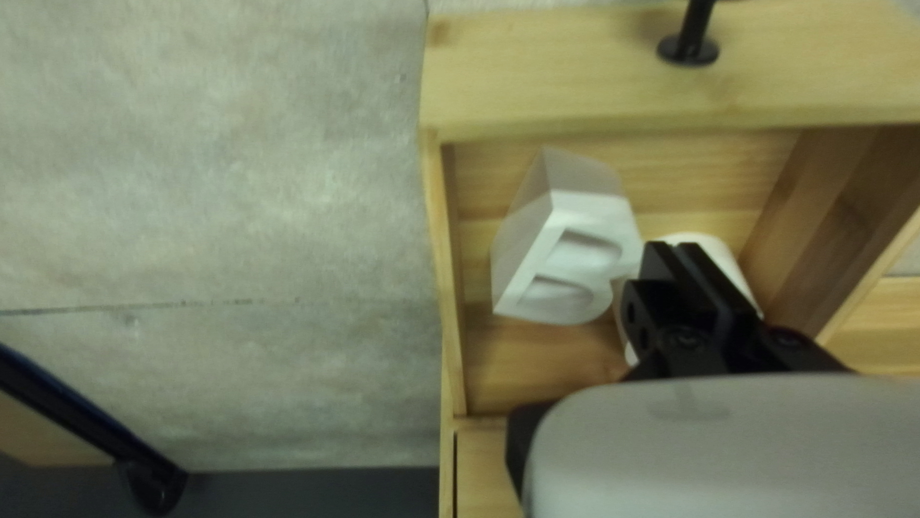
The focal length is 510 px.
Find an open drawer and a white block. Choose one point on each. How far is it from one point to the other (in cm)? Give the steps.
Open drawer: at (444, 288), depth ≈ 18.0 cm
White block: at (575, 206), depth ≈ 19.1 cm
Offset in the image plane ≈ 5.7 cm
Depth offset = 19.1 - 18.0 = 1.1 cm
Distance = √(offset in the image plane² + depth offset²) = √(5.7² + 1.1²) = 5.8 cm
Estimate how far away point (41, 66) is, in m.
0.193
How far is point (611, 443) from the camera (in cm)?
7.3
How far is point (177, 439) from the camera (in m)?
0.483
